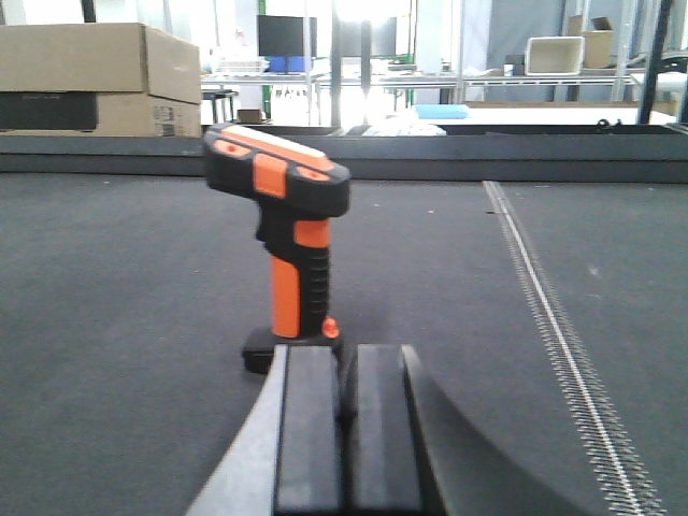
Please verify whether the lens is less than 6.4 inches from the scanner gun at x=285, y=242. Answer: no
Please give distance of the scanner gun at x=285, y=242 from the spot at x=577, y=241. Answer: Roughly 17.7 inches in a straight line.
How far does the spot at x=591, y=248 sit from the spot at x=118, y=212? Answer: They're about 27.0 inches apart.
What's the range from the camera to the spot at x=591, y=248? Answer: It's roughly 26.0 inches from the lens.
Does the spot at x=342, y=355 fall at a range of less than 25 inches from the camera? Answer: yes
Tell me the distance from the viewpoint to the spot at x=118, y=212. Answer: 33.3 inches or so.
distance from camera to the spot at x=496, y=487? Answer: Its depth is about 3.0 inches.
